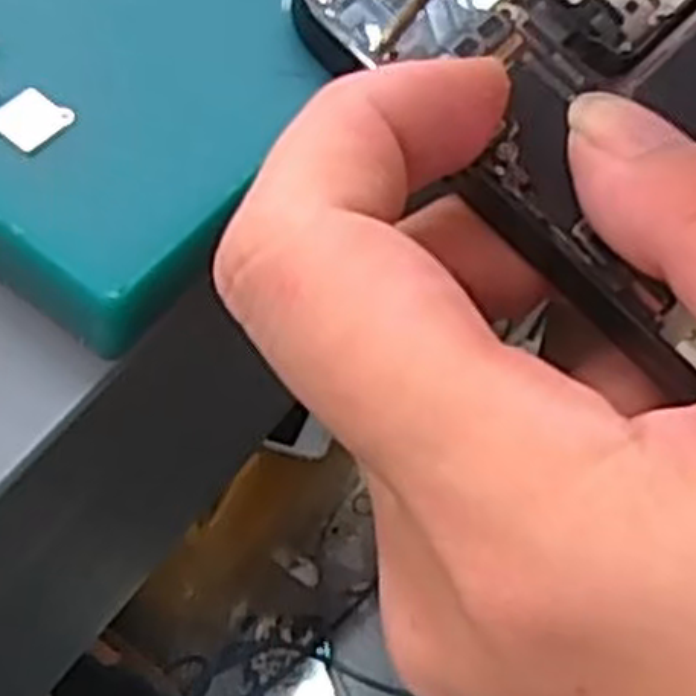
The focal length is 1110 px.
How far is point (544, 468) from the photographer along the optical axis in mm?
123

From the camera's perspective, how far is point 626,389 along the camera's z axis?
7.00 inches

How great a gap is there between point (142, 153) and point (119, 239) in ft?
0.054

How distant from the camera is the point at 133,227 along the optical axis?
6.18 inches

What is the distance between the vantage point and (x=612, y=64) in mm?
192

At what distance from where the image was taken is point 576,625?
0.121 meters

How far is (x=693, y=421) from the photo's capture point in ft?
0.443

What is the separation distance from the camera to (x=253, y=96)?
6.81 inches

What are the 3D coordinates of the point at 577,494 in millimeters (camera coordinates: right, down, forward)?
(24, 16, 121)

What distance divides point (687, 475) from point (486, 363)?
25 millimetres

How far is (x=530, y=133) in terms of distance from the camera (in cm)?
17.9

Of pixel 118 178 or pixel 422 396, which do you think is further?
pixel 118 178

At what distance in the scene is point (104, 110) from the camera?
167 millimetres

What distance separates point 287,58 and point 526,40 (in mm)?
38

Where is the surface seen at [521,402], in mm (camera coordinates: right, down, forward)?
(19, 6, 126)

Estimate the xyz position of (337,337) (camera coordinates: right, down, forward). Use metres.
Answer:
(-0.001, -0.001, 0.129)

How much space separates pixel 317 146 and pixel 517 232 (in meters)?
0.044

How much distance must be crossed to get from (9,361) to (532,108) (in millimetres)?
89

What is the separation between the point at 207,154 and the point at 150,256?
2.0 centimetres

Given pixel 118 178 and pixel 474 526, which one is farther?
pixel 118 178
